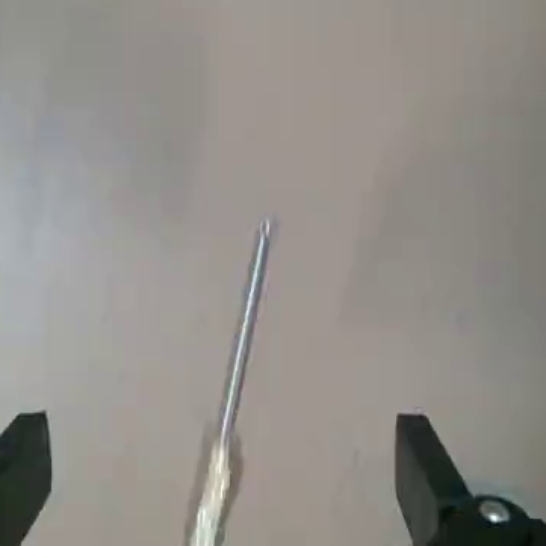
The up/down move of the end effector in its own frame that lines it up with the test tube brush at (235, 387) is 4 cm down.
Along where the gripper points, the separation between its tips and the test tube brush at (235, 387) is 11 cm.
